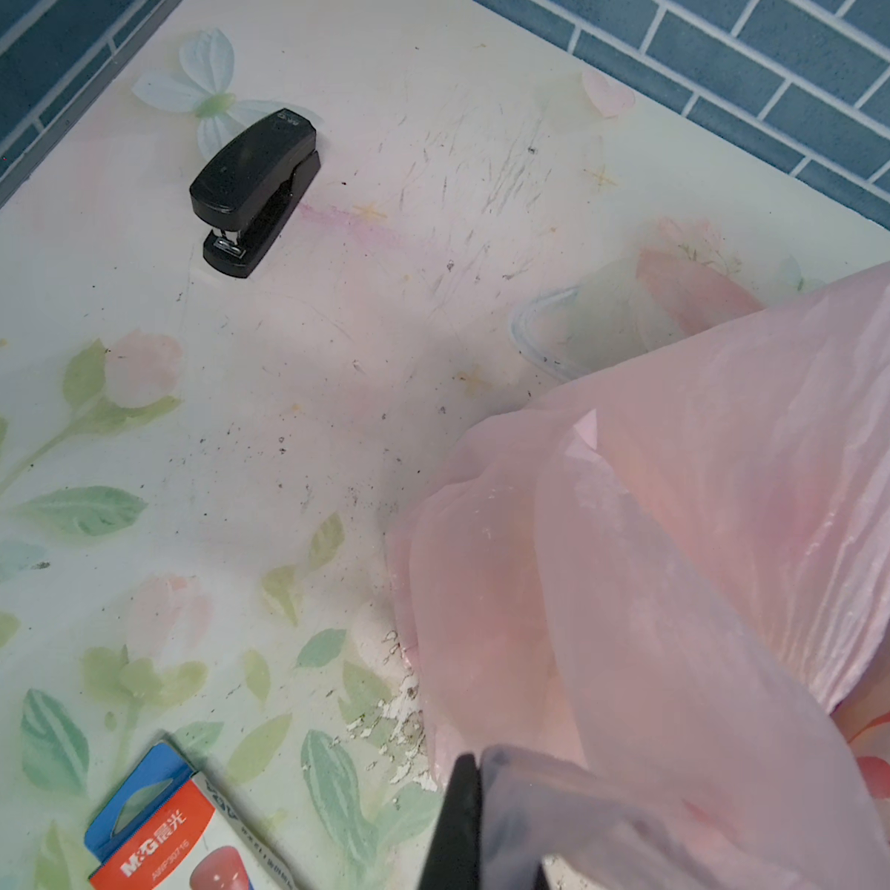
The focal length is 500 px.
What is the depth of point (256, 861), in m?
0.223
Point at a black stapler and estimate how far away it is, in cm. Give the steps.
Location: (256, 193)
Edges: (203, 257), (299, 114)
Size in pixels = √((299 − 203)² + (257 − 114)²) = 172 px
True size ≈ 10.6 cm
Distance from the camera = focal length × true size ÷ size in pixels = 500 × 10.6 ÷ 172 = 30.8 cm
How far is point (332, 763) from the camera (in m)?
0.254
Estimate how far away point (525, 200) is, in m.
0.394
